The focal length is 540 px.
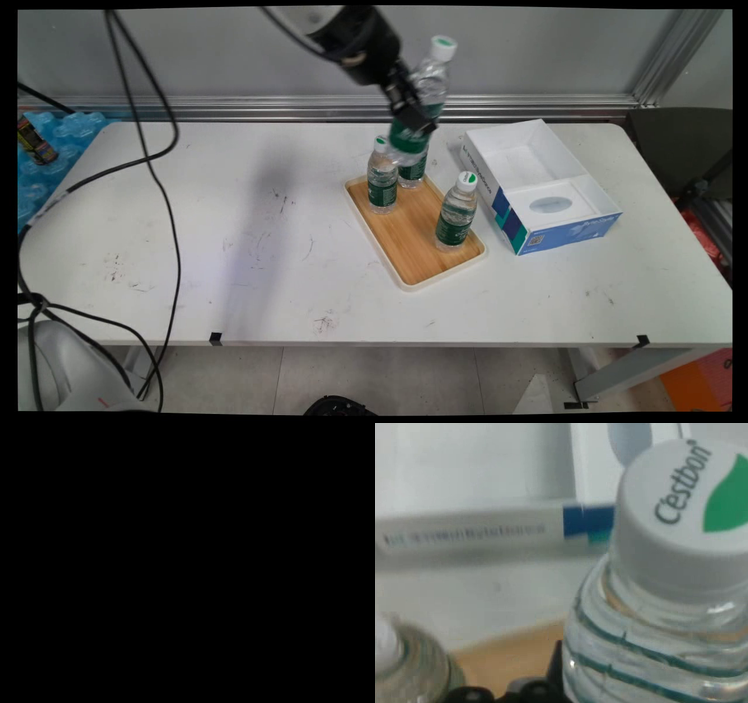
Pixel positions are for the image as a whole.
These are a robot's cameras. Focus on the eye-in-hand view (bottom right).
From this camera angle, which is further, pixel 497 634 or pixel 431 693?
pixel 497 634

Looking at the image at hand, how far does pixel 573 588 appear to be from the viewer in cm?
51.9

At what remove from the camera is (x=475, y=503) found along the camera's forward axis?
55.9 cm

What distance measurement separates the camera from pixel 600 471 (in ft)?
1.593

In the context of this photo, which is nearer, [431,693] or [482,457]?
[431,693]

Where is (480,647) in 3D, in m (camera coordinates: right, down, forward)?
(-0.074, 0.077, 0.491)

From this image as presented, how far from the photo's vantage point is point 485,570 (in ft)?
1.738

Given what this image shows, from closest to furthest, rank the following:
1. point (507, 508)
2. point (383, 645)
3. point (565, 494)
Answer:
1. point (383, 645)
2. point (507, 508)
3. point (565, 494)

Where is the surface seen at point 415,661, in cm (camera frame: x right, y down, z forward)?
(-9.3, 6.3, 34.4)

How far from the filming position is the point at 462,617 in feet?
1.677

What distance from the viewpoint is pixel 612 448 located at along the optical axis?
0.496 m

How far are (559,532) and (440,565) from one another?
0.404ft

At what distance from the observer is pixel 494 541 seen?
0.521 m

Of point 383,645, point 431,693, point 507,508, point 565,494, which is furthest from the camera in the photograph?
point 565,494

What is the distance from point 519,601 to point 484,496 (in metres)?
0.122

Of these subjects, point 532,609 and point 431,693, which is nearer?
point 431,693

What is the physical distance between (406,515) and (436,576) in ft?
0.272

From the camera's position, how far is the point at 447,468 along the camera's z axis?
1.896 feet

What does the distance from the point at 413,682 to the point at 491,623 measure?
0.522 feet

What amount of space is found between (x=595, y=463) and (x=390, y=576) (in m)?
0.226

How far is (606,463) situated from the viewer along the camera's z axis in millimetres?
490

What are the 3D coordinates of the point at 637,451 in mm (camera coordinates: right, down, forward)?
(68, -101, 495)
